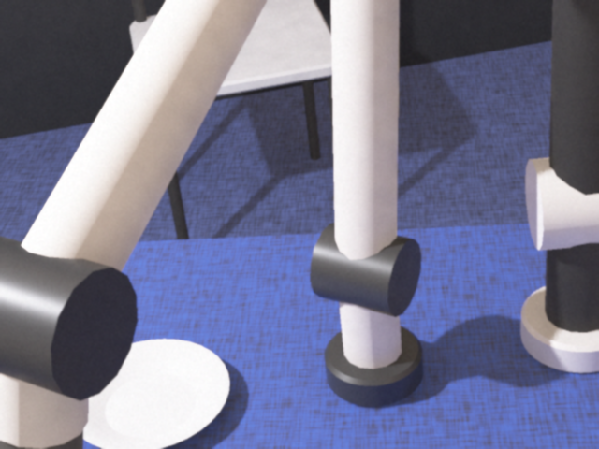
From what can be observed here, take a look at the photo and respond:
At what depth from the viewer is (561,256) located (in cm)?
112.1

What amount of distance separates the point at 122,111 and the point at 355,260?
16.89 inches

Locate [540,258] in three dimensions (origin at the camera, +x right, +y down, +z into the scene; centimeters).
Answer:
(27.4, 3.9, 132.7)

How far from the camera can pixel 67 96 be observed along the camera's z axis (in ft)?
10.76

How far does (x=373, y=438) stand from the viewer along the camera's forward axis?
3.668 ft

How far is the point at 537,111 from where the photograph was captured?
10.302ft

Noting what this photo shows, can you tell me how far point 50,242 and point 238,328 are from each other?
2.096 feet

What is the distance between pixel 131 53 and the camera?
3.25 metres

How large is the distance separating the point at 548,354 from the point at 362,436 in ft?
0.68

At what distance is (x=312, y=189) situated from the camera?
9.613 ft

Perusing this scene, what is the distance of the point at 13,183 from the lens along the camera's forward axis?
3.10 m

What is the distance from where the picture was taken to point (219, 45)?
2.401ft

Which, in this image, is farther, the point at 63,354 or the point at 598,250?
the point at 598,250

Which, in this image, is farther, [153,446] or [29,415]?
[153,446]

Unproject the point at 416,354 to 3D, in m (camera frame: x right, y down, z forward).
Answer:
(0.116, 0.130, 1.159)

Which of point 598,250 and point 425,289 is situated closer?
point 598,250

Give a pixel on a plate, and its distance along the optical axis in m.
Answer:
(158, 397), 1.191 m

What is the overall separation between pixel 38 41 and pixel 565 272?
2329 mm
